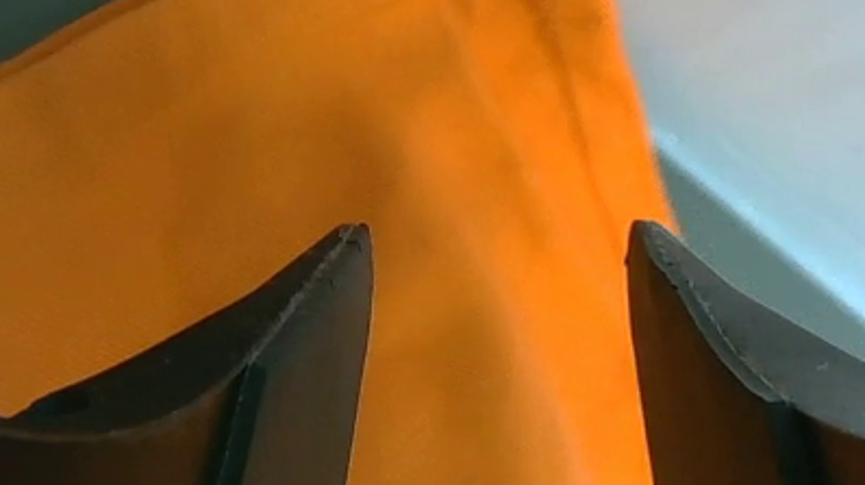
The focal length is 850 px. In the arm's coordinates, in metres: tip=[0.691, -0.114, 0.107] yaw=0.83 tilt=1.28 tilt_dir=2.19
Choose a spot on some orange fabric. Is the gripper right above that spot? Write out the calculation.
Orange fabric: at (9, 225)
Spot straight below the gripper: (340, 293)
Offset right in the picture ≈ -0.072 m
Offset up in the picture ≈ 0.002 m
Picture right, in the arm's axes = (cos(yaw), sin(yaw)) = (cos(0.83), sin(0.83)) = (0.675, 0.738)
Picture up, in the arm's axes = (-sin(yaw), cos(yaw)) = (-0.738, 0.675)
Move = offset right × picture right + offset up × picture up = -0.072 × (0.675, 0.738) + 0.002 × (-0.738, 0.675) = (-0.050, -0.052) m
Target = tip + move = (0.691, -0.114) + (-0.050, -0.052) = (0.641, -0.166) m
Distance to move = √((-0.050)² + (-0.052)²) = 0.072 m
Lined up (within 0.02 m)? 0.072 ≥ 0.02, so no
